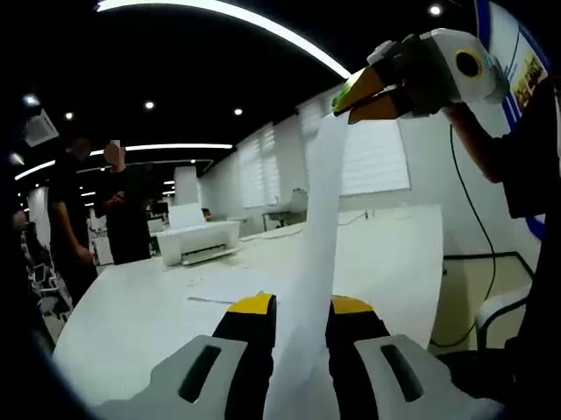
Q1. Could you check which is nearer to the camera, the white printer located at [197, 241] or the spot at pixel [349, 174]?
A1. white printer located at [197, 241]

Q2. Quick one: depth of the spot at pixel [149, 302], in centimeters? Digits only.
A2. 32.6

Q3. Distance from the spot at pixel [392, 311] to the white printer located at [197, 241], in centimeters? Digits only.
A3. 81.0

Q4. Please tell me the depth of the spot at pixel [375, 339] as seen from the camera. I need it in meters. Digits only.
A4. 0.054

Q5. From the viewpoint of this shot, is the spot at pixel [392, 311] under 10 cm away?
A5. no

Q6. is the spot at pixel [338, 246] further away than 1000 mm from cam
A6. no

